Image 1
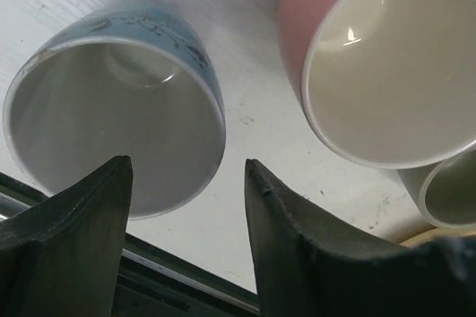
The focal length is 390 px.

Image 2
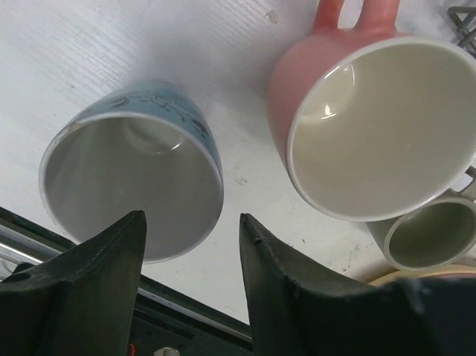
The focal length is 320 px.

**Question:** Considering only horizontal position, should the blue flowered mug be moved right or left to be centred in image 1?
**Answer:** right

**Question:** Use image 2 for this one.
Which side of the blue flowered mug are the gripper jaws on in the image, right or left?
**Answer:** right

